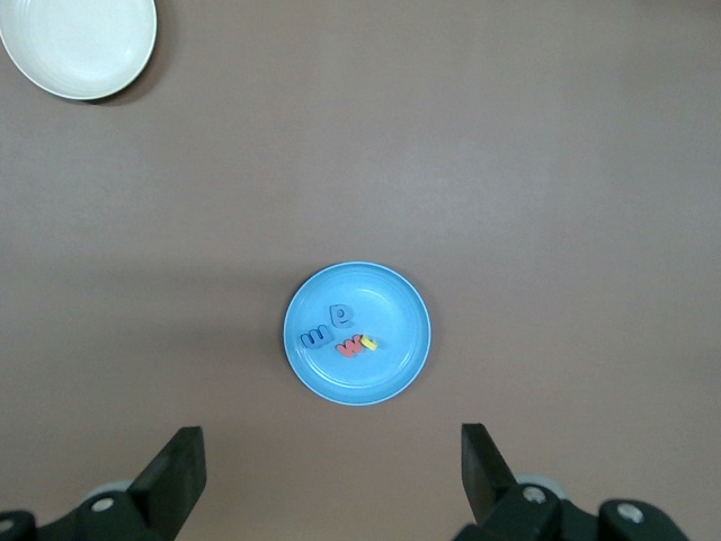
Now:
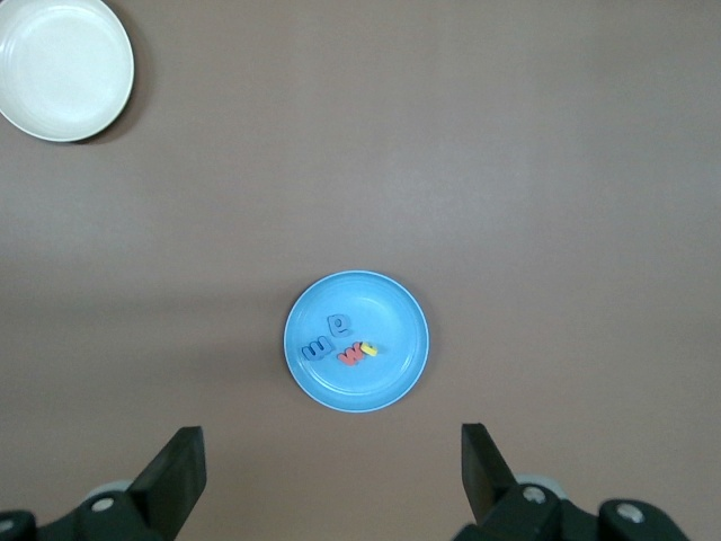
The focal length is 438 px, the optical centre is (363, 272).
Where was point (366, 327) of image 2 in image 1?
[368, 320]
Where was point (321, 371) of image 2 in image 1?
[319, 360]
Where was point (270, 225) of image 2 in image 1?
[281, 208]
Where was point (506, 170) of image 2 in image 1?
[525, 175]
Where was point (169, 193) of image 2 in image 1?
[180, 164]
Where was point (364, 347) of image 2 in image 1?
[364, 340]
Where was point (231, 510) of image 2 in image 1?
[214, 491]
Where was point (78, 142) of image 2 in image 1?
[90, 102]
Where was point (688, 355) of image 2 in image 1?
[687, 378]
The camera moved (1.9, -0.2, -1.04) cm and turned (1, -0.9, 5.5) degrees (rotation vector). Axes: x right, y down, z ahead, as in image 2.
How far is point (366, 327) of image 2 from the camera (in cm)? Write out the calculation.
Same point in image 1: (368, 320)
Lens distortion: small
Without the rotation = (368, 320) rotated by (-1, 0.9, -5.5) degrees = (380, 327)
Disparity in x = 380 - 366 = 14 px
Pixels from centre = 380 - 363 = 17 px
Depth = (focal length * move right - pixels from centre * move ahead) / disparity = (438 * 1.9 - 17 * (-1.04)) / 14 = (832.2 - (-17.68)) / 14 = 849.88 / 14 = 60.7 cm
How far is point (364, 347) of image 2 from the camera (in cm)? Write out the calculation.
Same point in image 1: (364, 340)
Lens distortion: small
Without the rotation = (364, 340) rotated by (-1, 0.9, -5.5) degrees = (378, 347)
Disparity in x = 378 - 364 = 14 px
Pixels from centre = 378 - 363 = 15 px
Depth = (focal length * move right - pixels from centre * move ahead) / disparity = (438 * 1.9 - 15 * (-1.04)) / 14 = (832.2 - (-15.6)) / 14 = 847.8 / 14 = 60.6 cm
